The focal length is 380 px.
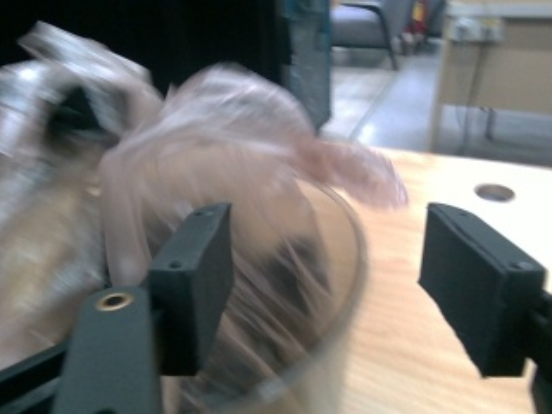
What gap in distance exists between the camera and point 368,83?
283.3 cm

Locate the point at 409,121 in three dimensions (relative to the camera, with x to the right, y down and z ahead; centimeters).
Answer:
(80.4, -51.3, 220.3)

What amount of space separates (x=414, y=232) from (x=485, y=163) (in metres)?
0.20

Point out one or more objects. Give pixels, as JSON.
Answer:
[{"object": "bag", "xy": [194, 130]}]

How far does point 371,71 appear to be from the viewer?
310.6cm

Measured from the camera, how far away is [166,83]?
1504 mm

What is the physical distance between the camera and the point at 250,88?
0.17m

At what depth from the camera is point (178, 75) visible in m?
1.50

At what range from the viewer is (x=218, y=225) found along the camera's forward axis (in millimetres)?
88

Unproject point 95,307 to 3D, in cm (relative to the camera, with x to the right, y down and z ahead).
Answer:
(-3.0, 1.7, 6.5)

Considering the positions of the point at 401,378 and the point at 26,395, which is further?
the point at 401,378

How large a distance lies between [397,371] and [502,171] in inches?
13.98

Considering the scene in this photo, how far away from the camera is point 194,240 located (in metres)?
0.08

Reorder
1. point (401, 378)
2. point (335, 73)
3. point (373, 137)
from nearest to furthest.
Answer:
point (401, 378) → point (373, 137) → point (335, 73)

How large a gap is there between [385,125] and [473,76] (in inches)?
30.60

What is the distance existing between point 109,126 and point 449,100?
5.424 ft

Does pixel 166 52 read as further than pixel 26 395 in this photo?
Yes

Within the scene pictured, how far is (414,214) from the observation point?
435mm
